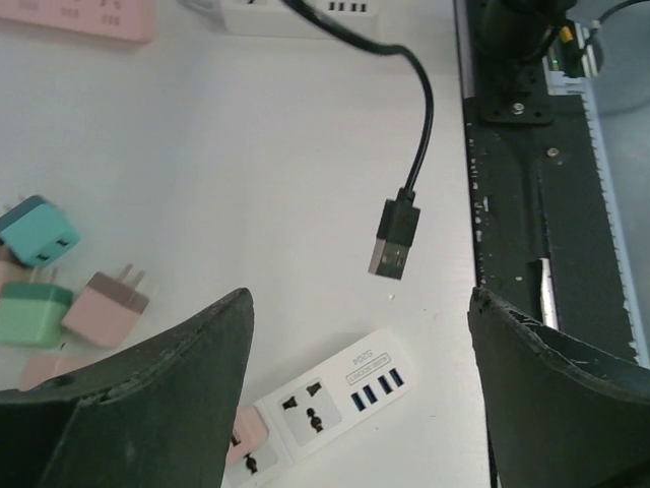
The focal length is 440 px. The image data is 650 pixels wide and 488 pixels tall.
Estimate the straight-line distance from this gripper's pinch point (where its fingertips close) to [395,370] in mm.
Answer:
176

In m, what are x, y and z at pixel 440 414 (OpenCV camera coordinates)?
(0.087, 0.128, 0.320)

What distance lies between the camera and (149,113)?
43.4 cm

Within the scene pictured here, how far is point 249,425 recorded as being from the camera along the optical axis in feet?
0.856

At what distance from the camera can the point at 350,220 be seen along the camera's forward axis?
1.253 ft

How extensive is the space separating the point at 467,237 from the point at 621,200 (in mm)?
147

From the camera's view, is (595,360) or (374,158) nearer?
(595,360)

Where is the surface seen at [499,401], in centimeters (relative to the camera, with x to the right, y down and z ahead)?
(4.6, 4.1, 11.1)

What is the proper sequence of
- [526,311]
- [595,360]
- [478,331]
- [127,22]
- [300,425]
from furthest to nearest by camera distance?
[127,22], [526,311], [300,425], [478,331], [595,360]

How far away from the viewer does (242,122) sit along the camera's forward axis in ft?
1.395

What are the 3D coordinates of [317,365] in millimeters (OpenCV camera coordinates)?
(-5, 86, 310)

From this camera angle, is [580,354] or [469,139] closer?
[580,354]

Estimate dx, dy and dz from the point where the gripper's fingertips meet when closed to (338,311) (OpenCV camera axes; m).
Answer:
(0.000, 0.036, 0.205)

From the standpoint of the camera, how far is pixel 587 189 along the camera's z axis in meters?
0.372

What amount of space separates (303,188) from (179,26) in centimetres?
23.6

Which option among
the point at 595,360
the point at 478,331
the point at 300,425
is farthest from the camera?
the point at 300,425

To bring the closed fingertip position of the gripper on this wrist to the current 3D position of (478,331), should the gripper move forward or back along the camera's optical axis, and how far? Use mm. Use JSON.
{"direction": "back", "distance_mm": 19}

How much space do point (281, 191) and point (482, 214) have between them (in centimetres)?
17.9

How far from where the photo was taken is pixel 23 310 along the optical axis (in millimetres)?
343

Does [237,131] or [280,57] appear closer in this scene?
[237,131]

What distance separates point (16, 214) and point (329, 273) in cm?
25.6

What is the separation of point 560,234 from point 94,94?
457 mm

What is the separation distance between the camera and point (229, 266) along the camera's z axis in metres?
0.373

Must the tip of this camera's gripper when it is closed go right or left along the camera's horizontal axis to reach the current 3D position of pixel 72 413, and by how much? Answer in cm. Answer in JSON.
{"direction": "left", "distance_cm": 4.5}

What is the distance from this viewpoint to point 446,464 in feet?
1.009

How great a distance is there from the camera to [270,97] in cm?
43.4

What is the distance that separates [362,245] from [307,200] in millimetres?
64
